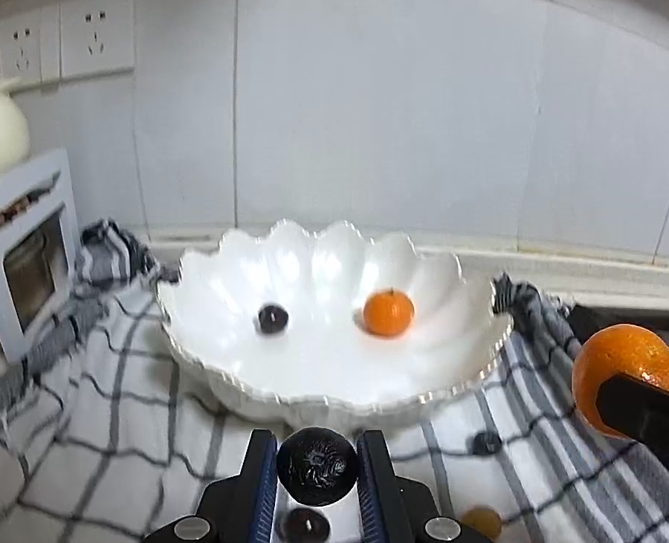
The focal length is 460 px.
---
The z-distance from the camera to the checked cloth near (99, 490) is 24.4 cm.
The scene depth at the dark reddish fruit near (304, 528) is 22.1 cm.
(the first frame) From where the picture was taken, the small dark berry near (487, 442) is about 29.9 cm away.
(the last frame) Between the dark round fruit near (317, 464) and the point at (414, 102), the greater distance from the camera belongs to the point at (414, 102).
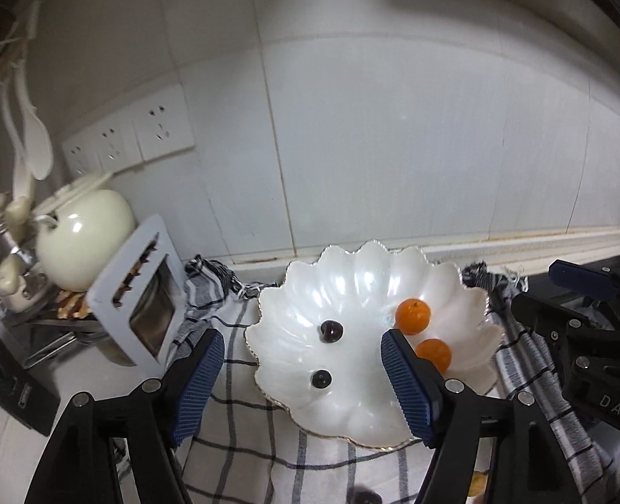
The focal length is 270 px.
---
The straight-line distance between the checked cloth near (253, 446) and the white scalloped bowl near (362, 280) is 26.3 cm.
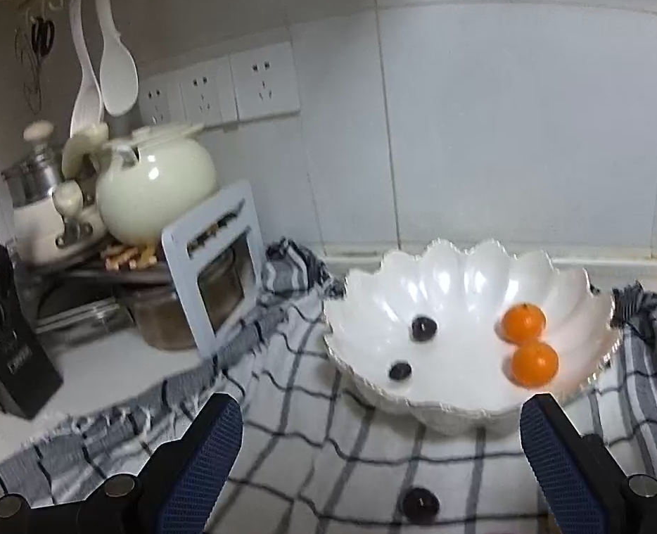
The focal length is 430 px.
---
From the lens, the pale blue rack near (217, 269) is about 50.8 cm away.
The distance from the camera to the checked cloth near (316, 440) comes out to 35.7 cm.
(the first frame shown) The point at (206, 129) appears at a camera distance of 45.4 cm.
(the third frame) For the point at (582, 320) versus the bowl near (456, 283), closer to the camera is the point at (582, 320).
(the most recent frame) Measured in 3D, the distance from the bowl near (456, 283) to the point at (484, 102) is 21.6 cm.
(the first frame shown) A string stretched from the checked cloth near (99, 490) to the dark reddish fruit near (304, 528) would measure 14.0 cm.
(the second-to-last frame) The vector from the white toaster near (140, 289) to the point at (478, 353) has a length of 40.2 cm.
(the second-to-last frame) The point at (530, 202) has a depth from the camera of 35.7 cm.
